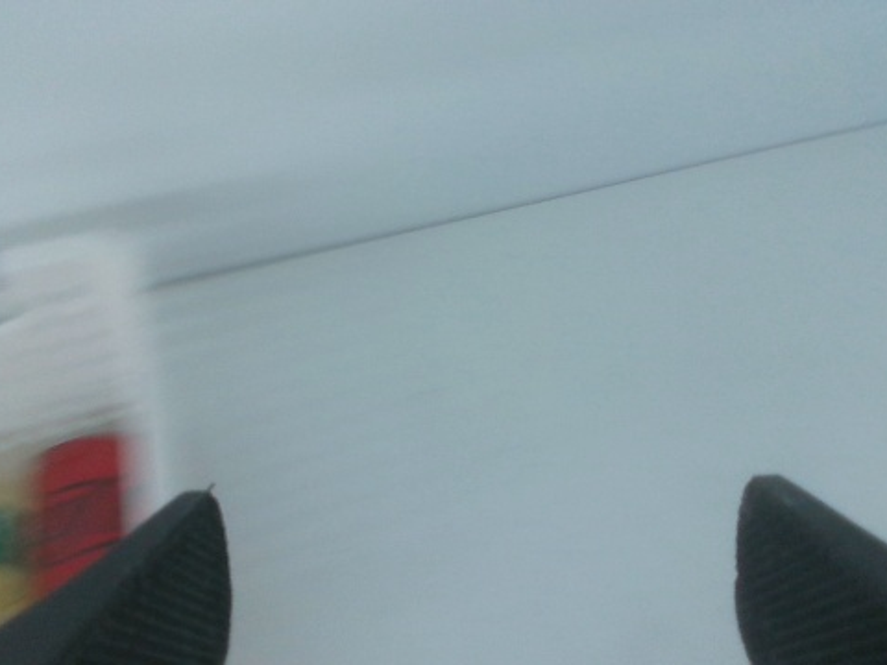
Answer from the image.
For the fingers to line up with the dustbin seen at (65, 351), the hand should shift 7.4 inches left.
In the pointing direction, the distance still to close between the jaws and the red can seen at (80, 503) is 9.9 inches.
The sideways correction needed to align the end effector with the red can seen at (80, 503) is 7.3 inches left.
Along where the gripper points, the separation between its tips and the dustbin seen at (65, 351) is 10.7 inches.
